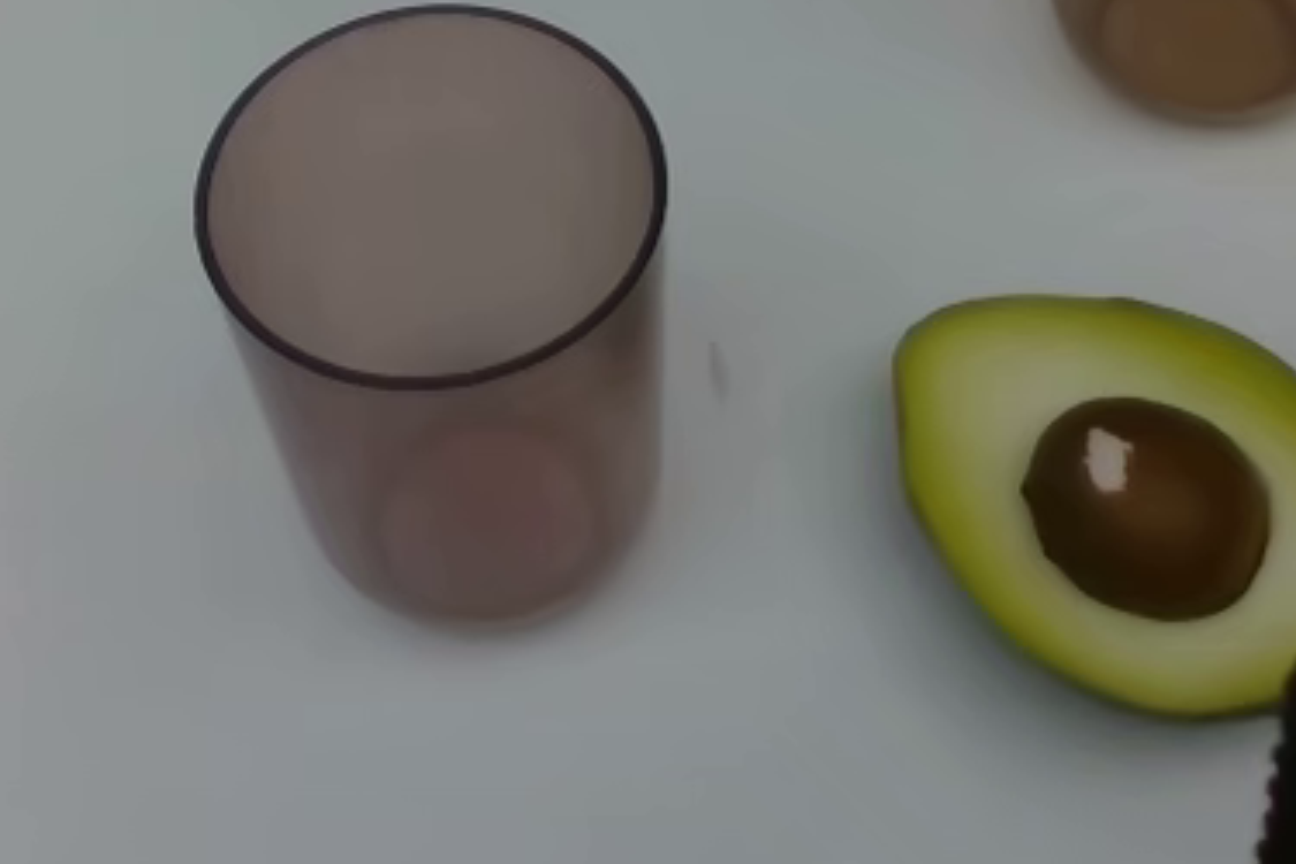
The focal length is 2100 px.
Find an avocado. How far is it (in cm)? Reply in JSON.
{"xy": [1145, 495], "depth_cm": 34.1}
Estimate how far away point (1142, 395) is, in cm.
36.1
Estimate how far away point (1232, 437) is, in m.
0.354
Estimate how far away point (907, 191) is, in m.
0.434
